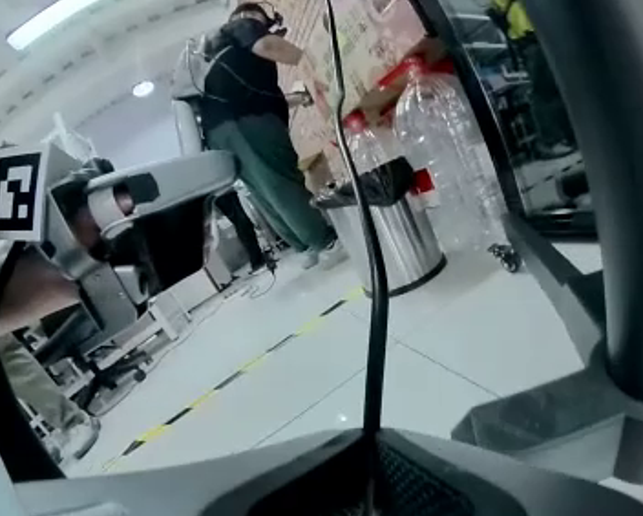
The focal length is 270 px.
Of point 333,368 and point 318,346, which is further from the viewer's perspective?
point 318,346

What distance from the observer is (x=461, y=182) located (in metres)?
0.581

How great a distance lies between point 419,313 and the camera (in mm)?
486

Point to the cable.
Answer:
(377,295)

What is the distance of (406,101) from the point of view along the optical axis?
58.8 cm

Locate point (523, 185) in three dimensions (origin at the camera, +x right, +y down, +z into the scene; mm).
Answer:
(387, -156, 450)

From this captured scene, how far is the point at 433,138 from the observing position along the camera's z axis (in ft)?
1.855

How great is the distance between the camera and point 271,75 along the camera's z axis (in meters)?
1.195

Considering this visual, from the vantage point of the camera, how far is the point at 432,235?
24.65 inches

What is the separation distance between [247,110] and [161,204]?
114.3 cm

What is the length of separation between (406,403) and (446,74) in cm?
68.5

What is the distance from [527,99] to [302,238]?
1.025m

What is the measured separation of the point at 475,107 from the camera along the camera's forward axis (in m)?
0.467

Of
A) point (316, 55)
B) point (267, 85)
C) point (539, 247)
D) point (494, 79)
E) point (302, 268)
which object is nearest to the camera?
point (539, 247)

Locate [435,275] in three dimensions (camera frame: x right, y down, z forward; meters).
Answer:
(0.266, 0.037, 0.606)

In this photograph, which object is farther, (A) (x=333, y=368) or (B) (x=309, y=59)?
(B) (x=309, y=59)

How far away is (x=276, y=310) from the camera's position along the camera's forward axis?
42.37 inches

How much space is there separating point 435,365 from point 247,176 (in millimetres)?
1128
